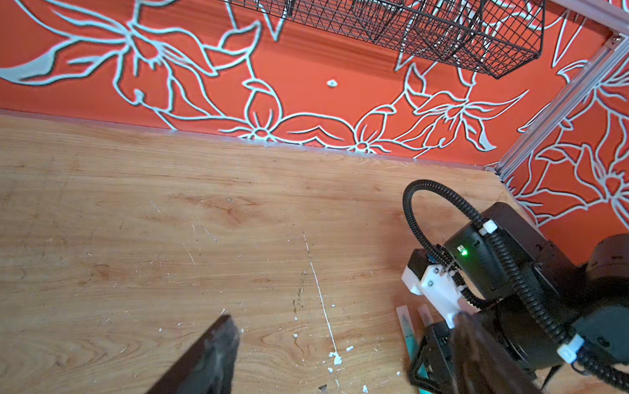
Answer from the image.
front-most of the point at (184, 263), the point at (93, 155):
the point at (184, 263)
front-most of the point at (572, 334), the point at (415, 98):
the point at (572, 334)
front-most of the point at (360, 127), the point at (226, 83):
the point at (226, 83)
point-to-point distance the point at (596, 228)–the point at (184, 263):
0.82m
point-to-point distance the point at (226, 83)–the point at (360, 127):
0.29m
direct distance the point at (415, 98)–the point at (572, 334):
0.48m
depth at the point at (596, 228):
0.57m
